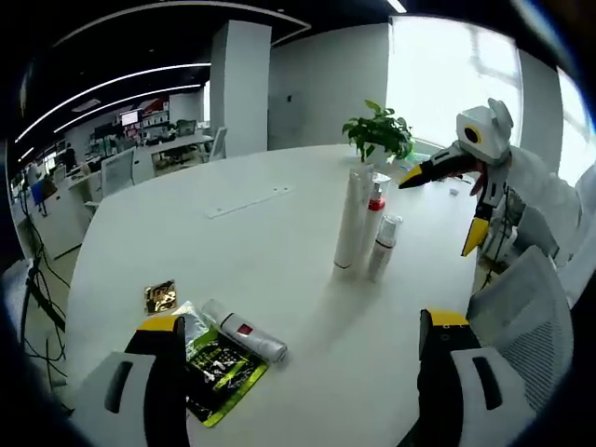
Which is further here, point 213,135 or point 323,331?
point 213,135

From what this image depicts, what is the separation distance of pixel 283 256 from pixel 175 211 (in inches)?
14.57

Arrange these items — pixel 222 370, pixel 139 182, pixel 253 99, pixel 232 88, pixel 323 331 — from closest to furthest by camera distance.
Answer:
1. pixel 222 370
2. pixel 323 331
3. pixel 139 182
4. pixel 232 88
5. pixel 253 99

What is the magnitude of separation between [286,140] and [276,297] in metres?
3.62

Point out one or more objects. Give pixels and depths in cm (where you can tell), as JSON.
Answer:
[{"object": "green-and-black foil sachet", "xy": [216, 371], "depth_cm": 17.1}, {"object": "round white table", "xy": [278, 250], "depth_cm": 38.1}, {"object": "clear cap", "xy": [388, 229]}, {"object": "tall white squeeze tube", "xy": [351, 223], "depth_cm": 25.8}, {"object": "red label", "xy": [244, 331], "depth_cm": 20.4}, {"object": "small gold packet", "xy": [160, 295], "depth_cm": 25.4}]

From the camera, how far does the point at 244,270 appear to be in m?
0.33

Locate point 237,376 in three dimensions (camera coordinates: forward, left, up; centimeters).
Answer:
(17.1, 7.5, -17.9)

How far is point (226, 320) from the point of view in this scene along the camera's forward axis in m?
0.21

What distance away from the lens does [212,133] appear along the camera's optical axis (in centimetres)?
271.8

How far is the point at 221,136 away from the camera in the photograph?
170.2 centimetres

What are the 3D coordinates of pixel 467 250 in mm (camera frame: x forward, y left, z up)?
(161, -185, -29)

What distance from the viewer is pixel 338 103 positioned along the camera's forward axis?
2.51 meters

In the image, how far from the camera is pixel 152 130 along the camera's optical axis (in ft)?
12.06

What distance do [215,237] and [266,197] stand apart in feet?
0.73

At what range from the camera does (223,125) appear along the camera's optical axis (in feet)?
7.98

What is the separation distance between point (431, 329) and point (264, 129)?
128.80 inches

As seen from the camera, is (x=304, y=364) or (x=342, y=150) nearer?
(x=304, y=364)

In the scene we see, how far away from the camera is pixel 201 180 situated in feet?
2.36
